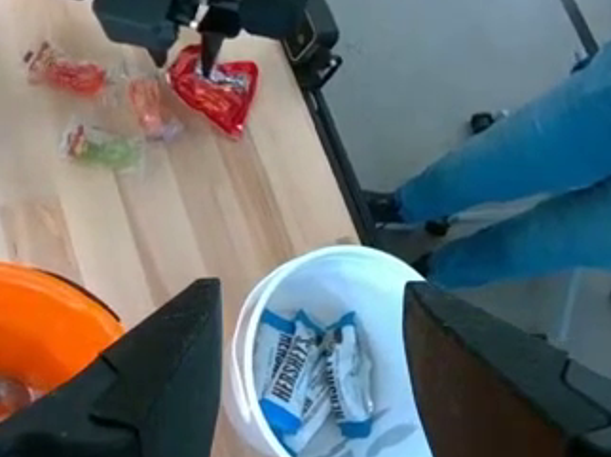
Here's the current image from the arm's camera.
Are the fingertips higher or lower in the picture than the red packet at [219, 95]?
The fingertips are lower in the picture.
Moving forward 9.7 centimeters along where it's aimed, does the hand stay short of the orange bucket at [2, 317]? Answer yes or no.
Yes
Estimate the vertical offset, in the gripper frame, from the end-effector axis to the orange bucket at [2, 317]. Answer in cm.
It's 11.9 centimeters down in the gripper's frame.
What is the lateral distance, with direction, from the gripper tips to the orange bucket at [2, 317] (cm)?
15.1 centimeters left, approximately.
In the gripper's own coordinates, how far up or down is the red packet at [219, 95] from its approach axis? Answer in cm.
It's 3.8 centimeters down.
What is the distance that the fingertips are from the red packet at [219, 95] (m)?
I'd put it at 0.416 meters.
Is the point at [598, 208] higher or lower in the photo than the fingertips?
In the photo, the point at [598, 208] appears higher than the fingertips.
